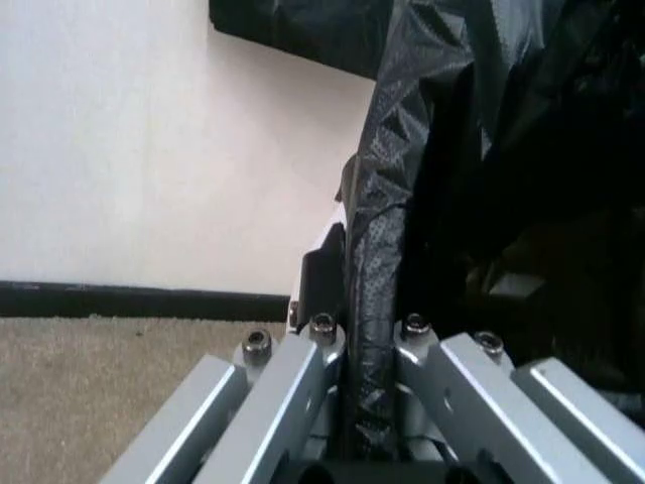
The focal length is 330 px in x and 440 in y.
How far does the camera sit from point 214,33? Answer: That's 42.3 cm.
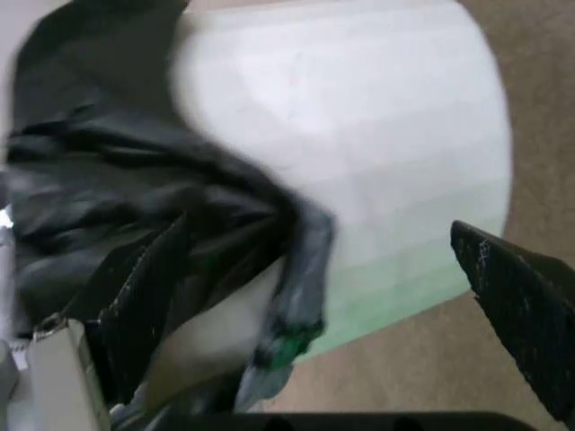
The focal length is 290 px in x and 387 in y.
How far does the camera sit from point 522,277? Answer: That's 8.2 cm.
